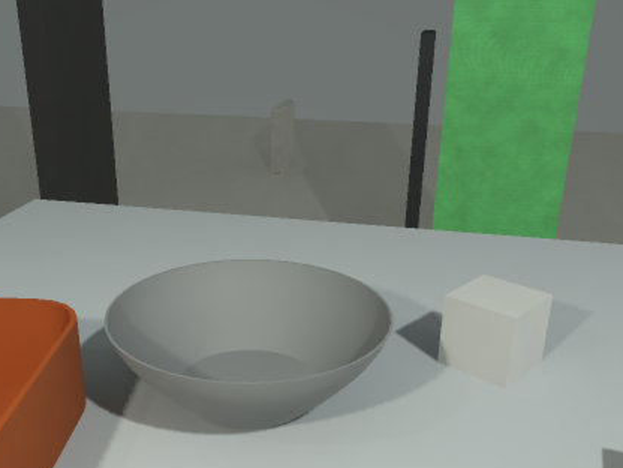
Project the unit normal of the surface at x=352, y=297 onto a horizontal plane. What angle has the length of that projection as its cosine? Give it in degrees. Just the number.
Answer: 28
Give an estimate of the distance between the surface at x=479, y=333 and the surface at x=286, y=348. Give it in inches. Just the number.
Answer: 4.9
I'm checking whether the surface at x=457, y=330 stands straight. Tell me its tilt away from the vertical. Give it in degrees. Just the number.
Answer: 0
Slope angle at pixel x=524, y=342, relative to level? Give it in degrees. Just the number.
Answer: 90
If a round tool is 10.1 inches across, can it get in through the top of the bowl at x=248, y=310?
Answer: no
